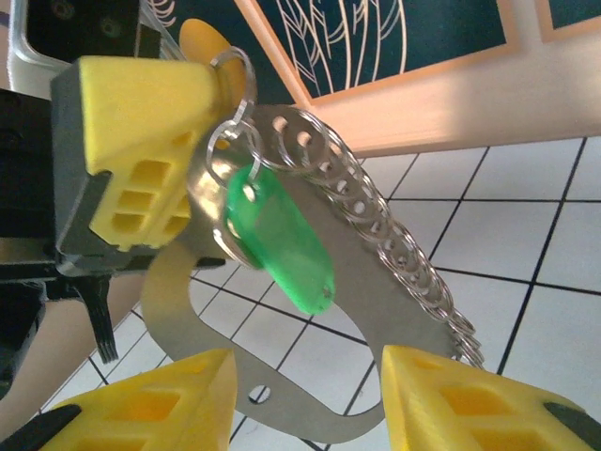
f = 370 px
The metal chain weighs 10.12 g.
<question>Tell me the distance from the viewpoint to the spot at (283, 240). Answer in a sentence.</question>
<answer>Looking through the camera, the spot at (283, 240) is about 105 millimetres away.</answer>
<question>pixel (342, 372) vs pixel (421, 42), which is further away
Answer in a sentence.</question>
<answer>In terms of distance to the camera, between pixel (342, 372) and pixel (421, 42) the larger belongs to pixel (421, 42).</answer>
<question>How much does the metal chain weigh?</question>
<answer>The metal chain weighs 10.12 g.</answer>
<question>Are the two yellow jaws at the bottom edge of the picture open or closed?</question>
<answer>They are open.</answer>
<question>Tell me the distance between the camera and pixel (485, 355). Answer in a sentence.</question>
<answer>The camera is separated from pixel (485, 355) by 289 millimetres.</answer>
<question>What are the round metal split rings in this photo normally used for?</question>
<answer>They are normally used to hold keys and tags together.</answer>
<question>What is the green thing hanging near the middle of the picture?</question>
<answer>It looks like a green plastic key tag hanging from a metal ring.</answer>
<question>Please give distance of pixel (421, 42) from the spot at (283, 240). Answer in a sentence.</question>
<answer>Between pixel (421, 42) and the spot at (283, 240), the distance is 440 millimetres.</answer>
